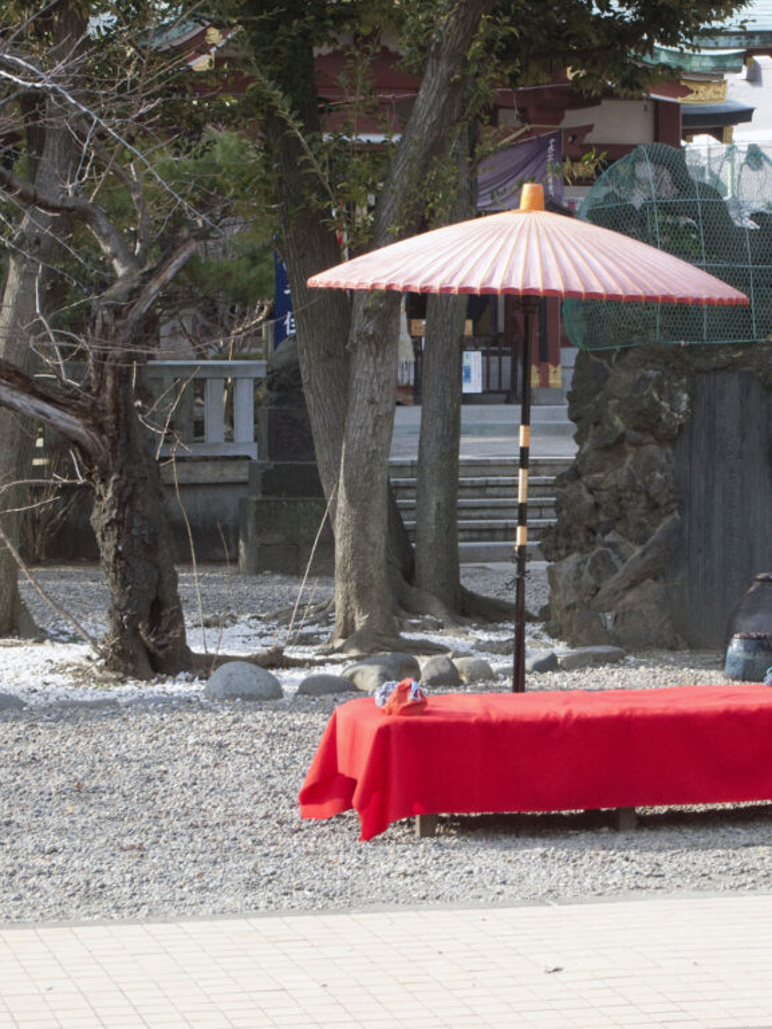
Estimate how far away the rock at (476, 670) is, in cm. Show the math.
Edges: (456, 670), (494, 670)
Physical size: about 19.4 cm
Size in the image = 494 - 456 = 38 px
Focal length: about 3320 px
Distance from the camera = focal length * physical size / size in the image = 3320 * 19.4 / 38 = 1694.9 cm
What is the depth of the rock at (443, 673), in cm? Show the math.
Edges: (419, 680), (461, 680)
Physical size: about 21.1 cm
Size in the image = 461 - 419 = 42 px
Distance from the camera = focal length * physical size / size in the image = 3320 * 21.1 / 42 = 1667.9 cm
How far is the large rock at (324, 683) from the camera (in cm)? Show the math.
Edges: (296, 689), (353, 685)
Physical size: about 27.5 cm
Size in the image = sqrt((353 - 296)^2 + (689 - 685)^2) = 57 px
Distance from the camera = focal length * physical size / size in the image = 3320 * 27.5 / 57 = 1601.8 cm
